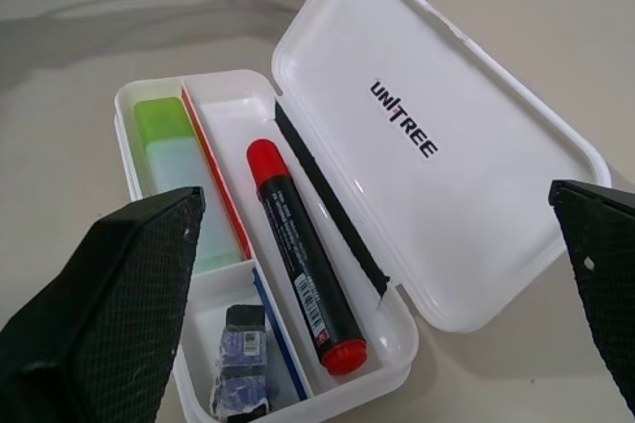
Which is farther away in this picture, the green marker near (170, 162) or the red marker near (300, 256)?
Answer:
In terms of distance to the camera, between the green marker near (170, 162) and the red marker near (300, 256) the larger belongs to the green marker.
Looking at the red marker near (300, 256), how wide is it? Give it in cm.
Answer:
The estimated width of the red marker near (300, 256) is 1.8 cm.
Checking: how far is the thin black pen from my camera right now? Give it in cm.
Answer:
Measured from the camera, the thin black pen is 24.6 cm away.
